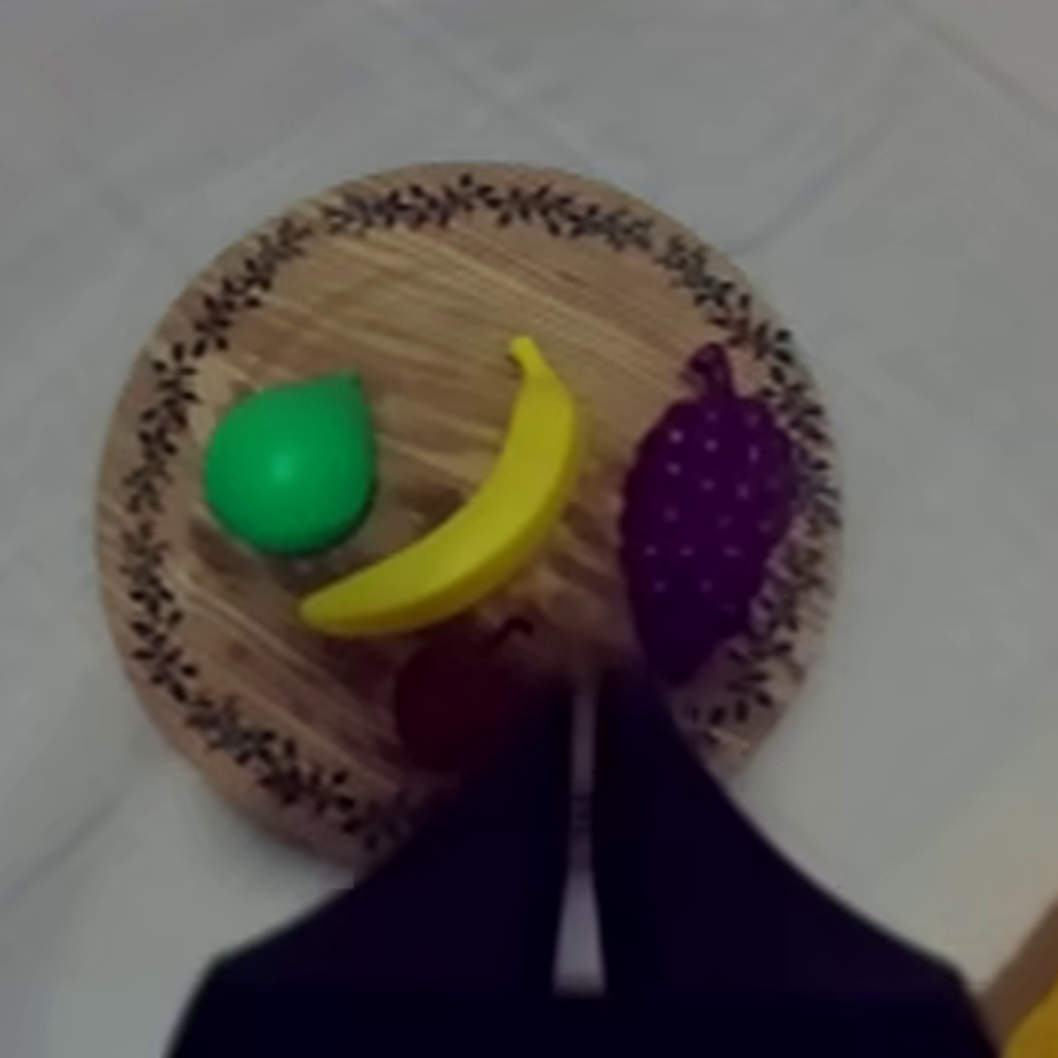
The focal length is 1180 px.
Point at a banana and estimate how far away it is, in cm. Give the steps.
Pixel: (509, 527)
Opposite edges: (376, 633), (569, 393)
Apparent size = √((569 − 376)² + (633 − 393)²) = 308 px
Real size ≈ 12.1 cm
Distance = focal length × real size ÷ apparent size = 1180 × 12.1 ÷ 308 = 46.4 cm
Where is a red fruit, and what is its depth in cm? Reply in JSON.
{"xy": [467, 693], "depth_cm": 41.6}
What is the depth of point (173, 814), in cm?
42.5
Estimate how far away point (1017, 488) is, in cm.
50.5
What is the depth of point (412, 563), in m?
0.433
